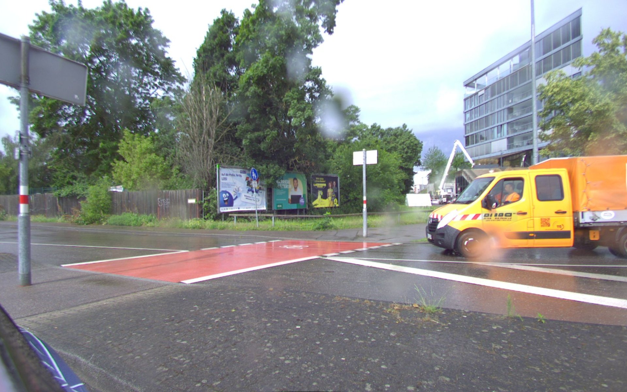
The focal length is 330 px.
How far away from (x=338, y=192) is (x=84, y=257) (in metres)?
21.0

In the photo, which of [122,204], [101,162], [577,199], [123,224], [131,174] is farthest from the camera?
[101,162]

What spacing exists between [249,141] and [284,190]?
4.81 meters

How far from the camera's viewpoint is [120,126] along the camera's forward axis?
124 ft

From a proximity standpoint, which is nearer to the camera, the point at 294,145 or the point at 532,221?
the point at 532,221

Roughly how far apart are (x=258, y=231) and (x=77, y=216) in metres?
15.6

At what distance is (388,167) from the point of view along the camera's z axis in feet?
96.6

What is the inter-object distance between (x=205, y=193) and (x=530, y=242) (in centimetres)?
1608

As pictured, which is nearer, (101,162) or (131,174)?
(131,174)

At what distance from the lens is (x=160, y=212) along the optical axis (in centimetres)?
1910

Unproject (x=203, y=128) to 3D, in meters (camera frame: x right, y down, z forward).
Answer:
(-6.32, -3.89, 19.59)

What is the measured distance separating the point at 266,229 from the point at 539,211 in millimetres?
10791

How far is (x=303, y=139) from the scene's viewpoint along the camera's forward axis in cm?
1833

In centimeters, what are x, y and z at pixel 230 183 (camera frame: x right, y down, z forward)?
(-453, -66, 1889)

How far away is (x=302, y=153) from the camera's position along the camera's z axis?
21816 mm

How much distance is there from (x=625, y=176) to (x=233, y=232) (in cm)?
1389

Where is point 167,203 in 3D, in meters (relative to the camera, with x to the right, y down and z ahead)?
(-8.20, 0.47, 18.89)

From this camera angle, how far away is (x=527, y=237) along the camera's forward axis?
799 cm

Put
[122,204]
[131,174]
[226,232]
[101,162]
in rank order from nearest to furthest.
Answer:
[226,232] → [122,204] → [131,174] → [101,162]

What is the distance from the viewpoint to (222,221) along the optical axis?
54.5 ft

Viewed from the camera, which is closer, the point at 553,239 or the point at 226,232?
the point at 553,239

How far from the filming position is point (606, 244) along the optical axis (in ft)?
25.4

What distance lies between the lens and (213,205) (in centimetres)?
1824
